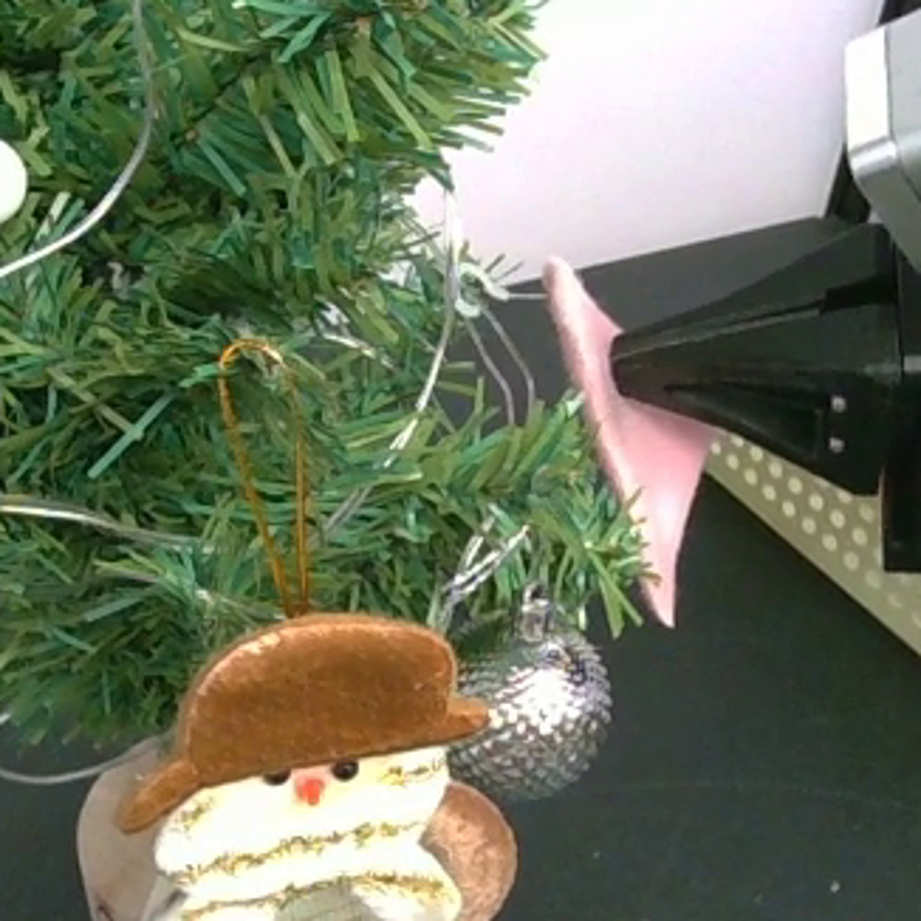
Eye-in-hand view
If the image is turned a quarter turn clockwise, does the snowman ornament @ (295,820) end up lower or higher than the silver glitter ball @ (541,716)?
Answer: higher
If the picture were gradually cropped from its left side, which of the silver glitter ball @ (541,716) or the snowman ornament @ (295,820) would survive longer?
Answer: the silver glitter ball
